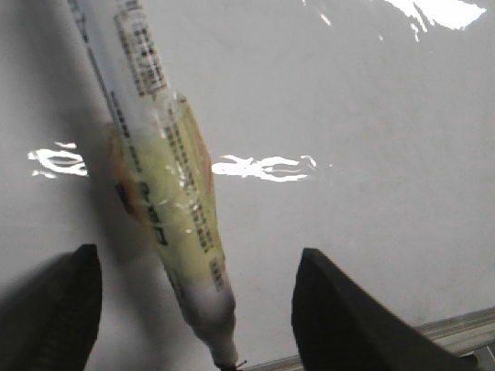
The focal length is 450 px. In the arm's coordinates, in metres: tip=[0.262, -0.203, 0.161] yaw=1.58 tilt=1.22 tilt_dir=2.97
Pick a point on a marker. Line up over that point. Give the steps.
Marker: pixel (156, 158)
Going straight down, the gripper lands at: (200, 278)
Gap right in the picture ~ -0.023 m
Gap up in the picture ~ 0.013 m
Picture right, in the arm's axes = (cos(yaw), sin(yaw)) = (cos(1.58), sin(1.58)) = (-0.009, 1.000)
Picture up, in the arm's axes = (-sin(yaw), cos(yaw)) = (-1.000, -0.009)
Move = gap right * picture right + gap up * picture up = -0.023 * (-0.009, 1.000) + 0.013 * (-1.000, -0.009) = (-0.013, -0.023) m
New position = tip + move = (0.262, -0.203) + (-0.013, -0.023) = (0.249, -0.226) m
Length of the move = sqrt((-0.013)**2 + (-0.023)**2) = 0.026 m
Already lined up (within 0.02 m)? 0.026 >= 0.02, so no
